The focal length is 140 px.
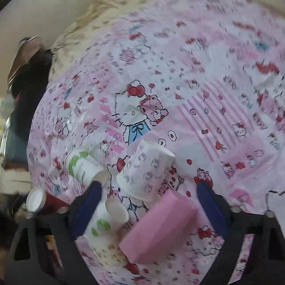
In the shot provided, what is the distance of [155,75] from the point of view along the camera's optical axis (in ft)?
0.796

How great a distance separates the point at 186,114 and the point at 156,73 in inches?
4.50

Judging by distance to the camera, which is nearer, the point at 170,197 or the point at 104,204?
the point at 170,197

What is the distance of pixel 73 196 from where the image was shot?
310mm

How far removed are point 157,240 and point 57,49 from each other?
1432 mm

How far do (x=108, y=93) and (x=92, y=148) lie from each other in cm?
13.7

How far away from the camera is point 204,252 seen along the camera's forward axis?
0.446ft

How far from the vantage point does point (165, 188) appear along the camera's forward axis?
0.684ft

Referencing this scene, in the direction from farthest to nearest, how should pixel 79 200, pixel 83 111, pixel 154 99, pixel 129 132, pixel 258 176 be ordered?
1. pixel 83 111
2. pixel 129 132
3. pixel 154 99
4. pixel 258 176
5. pixel 79 200

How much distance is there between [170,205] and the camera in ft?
0.496

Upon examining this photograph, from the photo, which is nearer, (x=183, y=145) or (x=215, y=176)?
(x=215, y=176)

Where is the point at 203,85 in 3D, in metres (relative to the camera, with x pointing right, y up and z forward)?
(0.095, 0.090, 0.183)

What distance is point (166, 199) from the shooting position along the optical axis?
0.161m

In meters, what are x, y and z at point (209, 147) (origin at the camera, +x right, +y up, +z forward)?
(0.091, -0.007, 0.167)

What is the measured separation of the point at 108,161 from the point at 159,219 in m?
0.163

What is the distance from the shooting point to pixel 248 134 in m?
0.138

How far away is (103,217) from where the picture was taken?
18.3cm
